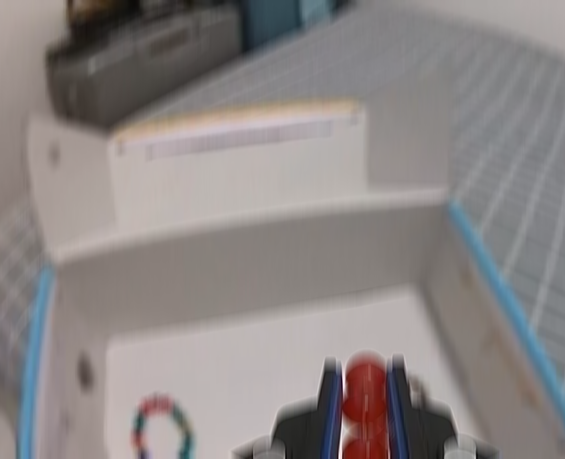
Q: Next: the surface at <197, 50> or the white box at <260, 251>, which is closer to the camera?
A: The white box at <260, 251>.
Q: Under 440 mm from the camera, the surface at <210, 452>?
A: Yep.
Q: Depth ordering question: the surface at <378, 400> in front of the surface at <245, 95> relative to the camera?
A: Yep.
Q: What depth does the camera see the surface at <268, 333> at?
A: 373 mm.
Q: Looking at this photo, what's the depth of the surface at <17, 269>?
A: 456 mm.
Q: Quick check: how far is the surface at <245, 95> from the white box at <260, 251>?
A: 539 mm.
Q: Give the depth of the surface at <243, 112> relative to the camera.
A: 524 mm.
